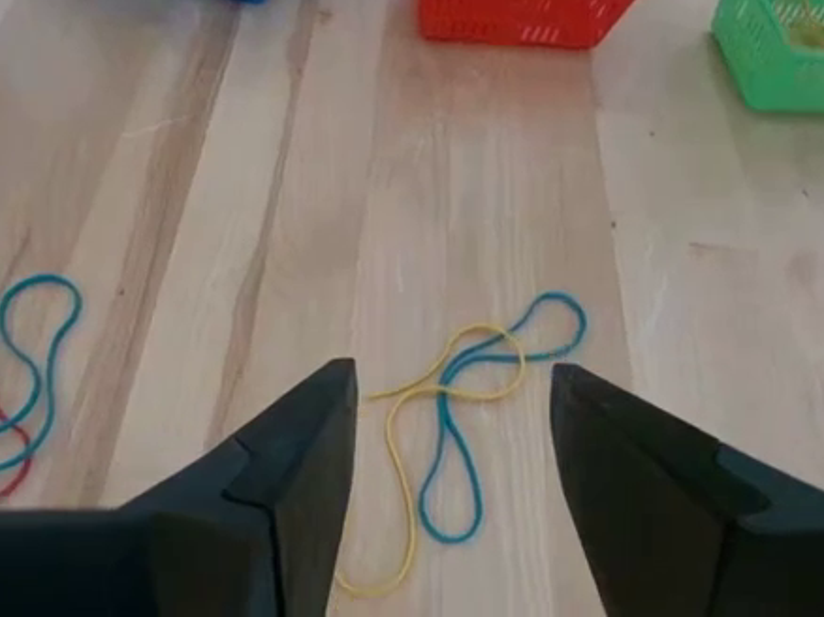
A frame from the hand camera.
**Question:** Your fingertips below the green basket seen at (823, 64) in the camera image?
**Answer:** yes

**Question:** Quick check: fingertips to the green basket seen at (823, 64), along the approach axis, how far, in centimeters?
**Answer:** around 29.3 centimeters

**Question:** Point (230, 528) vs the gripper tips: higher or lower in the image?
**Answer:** lower

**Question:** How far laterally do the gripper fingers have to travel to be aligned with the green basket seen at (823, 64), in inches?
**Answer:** right: 9.6 inches

